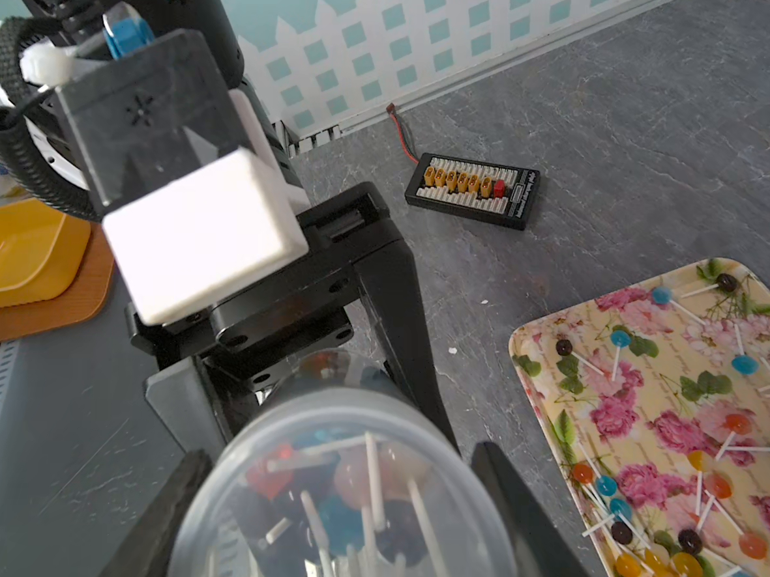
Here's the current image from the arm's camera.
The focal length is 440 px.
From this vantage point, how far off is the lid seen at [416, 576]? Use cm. 7.2 cm
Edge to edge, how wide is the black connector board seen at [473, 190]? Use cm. 7.3 cm
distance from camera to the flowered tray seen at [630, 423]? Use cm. 36.6 cm
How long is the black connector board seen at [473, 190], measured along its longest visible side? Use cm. 14.0 cm
